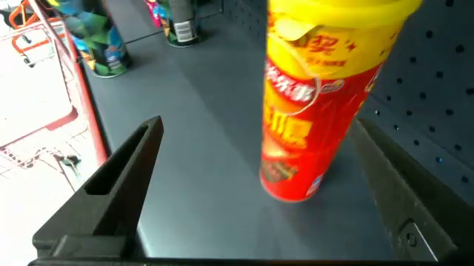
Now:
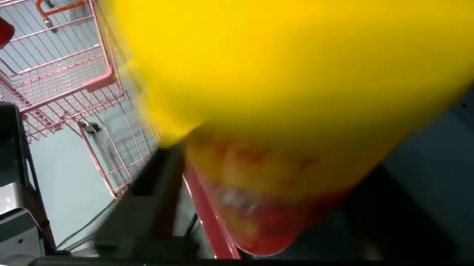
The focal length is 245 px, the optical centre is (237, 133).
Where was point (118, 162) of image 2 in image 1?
hidden
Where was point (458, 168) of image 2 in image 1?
[360, 186]
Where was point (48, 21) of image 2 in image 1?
[25, 57]
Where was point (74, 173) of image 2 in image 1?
[52, 208]
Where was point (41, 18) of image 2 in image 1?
[18, 54]
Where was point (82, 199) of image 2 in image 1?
hidden
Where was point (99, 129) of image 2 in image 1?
[78, 161]
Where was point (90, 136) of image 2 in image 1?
[69, 168]
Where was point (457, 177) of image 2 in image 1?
[358, 195]
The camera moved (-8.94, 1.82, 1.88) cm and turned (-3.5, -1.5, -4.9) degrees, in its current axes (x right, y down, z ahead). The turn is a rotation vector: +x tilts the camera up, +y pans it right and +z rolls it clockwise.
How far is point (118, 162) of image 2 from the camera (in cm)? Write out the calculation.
Match in image 1: hidden, so can't triangulate
Estimated depth ≈ 125.7 cm
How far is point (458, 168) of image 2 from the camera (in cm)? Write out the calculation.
Match in image 1: (360, 186)
Lens distortion: small
With the camera's turn undone = (360, 186) rotated by (3.5, 1.5, 4.9) degrees = (362, 182)
Disparity in x = 362 − 458 = -96 px
Pixels from centre = 362 − 237 = 125 px
Depth = (focal length × move right − pixels from centre × move ahead) ÷ disparity = (245 × (-8.94) − 125 × 1.88) ÷ (-96) = (-2190.3 − 235) ÷ (-96) = -2425.3 ÷ (-96) = 25.3 cm
